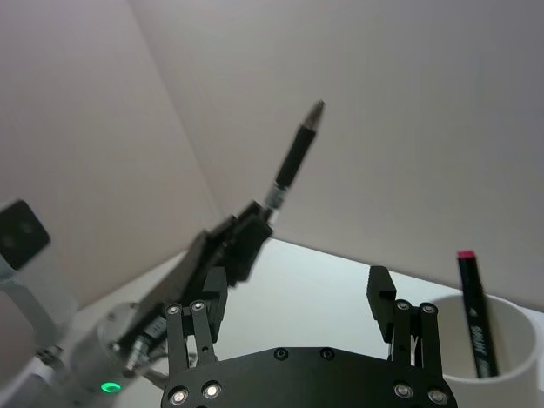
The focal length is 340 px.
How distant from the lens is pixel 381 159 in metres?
0.45

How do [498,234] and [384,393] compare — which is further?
[498,234]

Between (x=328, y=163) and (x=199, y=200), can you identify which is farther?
(x=199, y=200)

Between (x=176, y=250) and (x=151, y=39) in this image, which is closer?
(x=151, y=39)

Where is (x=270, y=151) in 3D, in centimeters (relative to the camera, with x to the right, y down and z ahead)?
(-0.3, -10.1, 66.2)

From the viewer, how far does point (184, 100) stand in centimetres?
86.4

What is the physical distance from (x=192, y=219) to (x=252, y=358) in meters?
0.86

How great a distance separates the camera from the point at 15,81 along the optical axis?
0.69 metres

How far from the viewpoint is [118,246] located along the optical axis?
855mm

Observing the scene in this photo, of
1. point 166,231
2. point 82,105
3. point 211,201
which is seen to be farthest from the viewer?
point 211,201

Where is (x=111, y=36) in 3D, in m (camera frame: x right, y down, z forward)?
(-0.366, -0.382, 0.779)

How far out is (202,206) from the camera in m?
0.97

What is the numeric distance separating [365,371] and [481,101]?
308 mm

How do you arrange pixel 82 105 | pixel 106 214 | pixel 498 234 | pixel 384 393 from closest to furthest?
pixel 384 393 < pixel 498 234 < pixel 82 105 < pixel 106 214

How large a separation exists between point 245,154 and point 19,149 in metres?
0.47

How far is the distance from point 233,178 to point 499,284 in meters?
0.60

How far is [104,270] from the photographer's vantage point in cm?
84.4

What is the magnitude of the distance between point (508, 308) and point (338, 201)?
33.6 centimetres

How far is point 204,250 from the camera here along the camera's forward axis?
0.779ft

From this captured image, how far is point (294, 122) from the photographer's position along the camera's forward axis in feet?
1.84

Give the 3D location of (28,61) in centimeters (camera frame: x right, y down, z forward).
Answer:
(-50.0, -29.3, 70.1)

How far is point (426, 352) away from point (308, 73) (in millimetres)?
431

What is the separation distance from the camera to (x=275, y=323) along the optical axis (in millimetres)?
524
